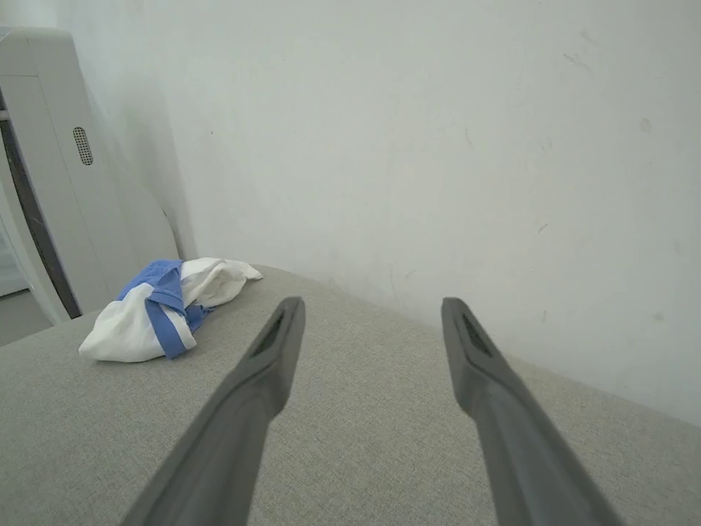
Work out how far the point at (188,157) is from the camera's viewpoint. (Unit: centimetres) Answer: 97.7cm.
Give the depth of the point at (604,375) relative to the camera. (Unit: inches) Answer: 18.3in or so.
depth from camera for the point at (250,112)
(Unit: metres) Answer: It's 0.762m away.
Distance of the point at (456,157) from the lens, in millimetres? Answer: It's 505mm away.
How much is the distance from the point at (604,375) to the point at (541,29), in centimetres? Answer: roughly 44.7cm
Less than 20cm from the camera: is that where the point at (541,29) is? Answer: no
